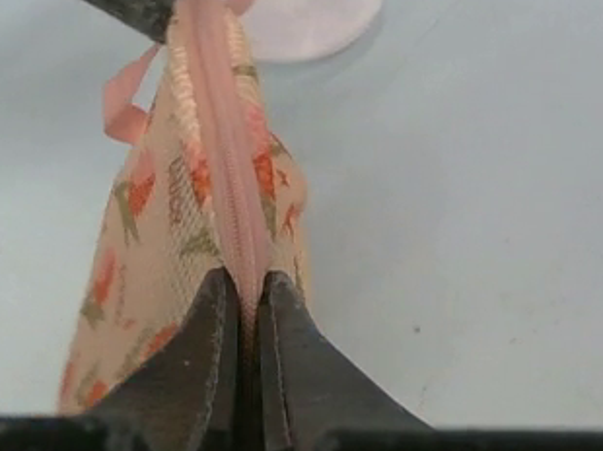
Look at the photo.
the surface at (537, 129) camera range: 53.9 centimeters.
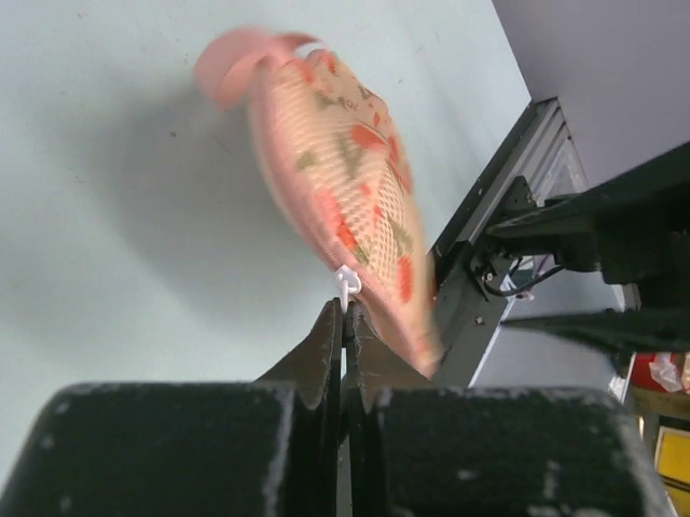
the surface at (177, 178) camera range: 30.2 centimeters.
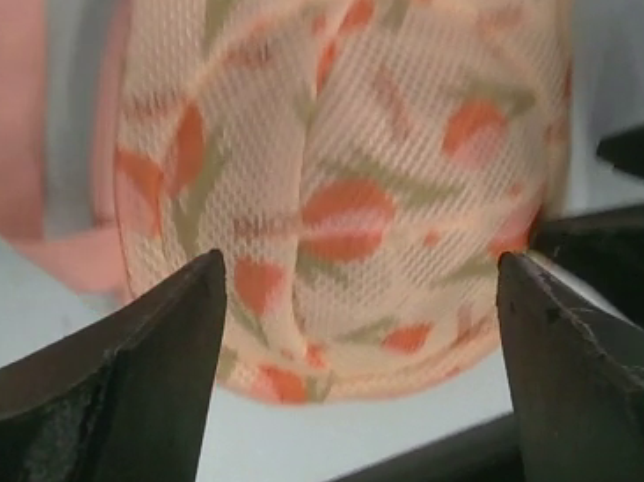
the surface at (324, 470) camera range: 29.8 centimeters.
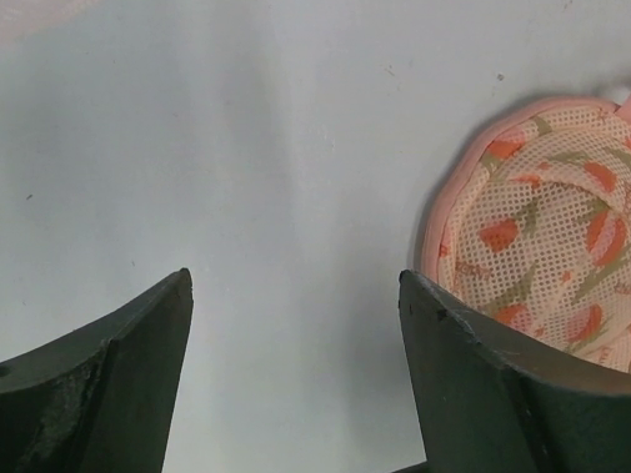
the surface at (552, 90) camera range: 30.4 centimeters.
